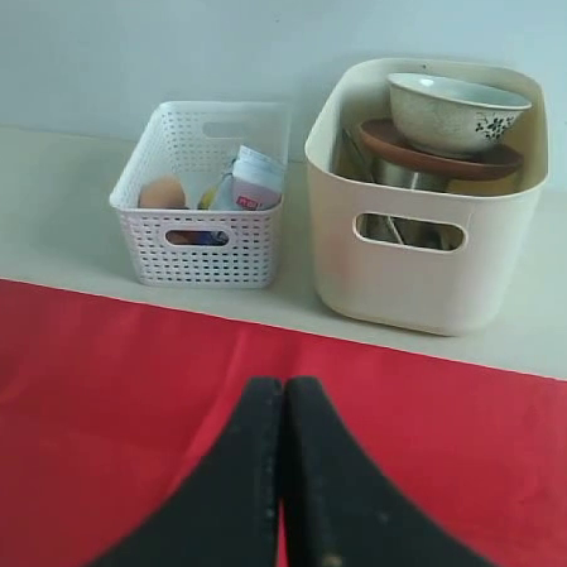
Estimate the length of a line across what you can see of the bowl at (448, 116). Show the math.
Physical size: about 9.7 cm
Edges: (392, 106), (506, 129)
Size in pixels = sqrt((506 - 392)^2 + (129 - 106)^2) = 116 px
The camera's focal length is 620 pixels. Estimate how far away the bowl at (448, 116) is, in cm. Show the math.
Distance from the camera = focal length * physical size / size in pixels = 620 * 9.7 / 116 = 51.8 cm
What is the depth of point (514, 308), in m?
0.536
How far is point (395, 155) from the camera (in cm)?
52.6
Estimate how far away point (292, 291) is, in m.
0.566
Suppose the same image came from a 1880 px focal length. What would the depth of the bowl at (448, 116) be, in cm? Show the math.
Distance from the camera = focal length * physical size / size in pixels = 1880 * 9.7 / 116 = 157.2 cm
